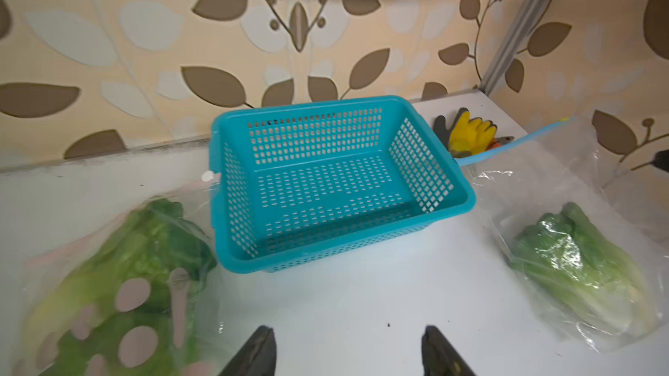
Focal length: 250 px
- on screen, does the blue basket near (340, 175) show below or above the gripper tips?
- Above
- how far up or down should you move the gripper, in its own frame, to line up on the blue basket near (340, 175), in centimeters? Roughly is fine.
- Down by 9cm
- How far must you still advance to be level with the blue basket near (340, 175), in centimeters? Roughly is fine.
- Approximately 39cm
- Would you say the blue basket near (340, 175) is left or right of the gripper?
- Left
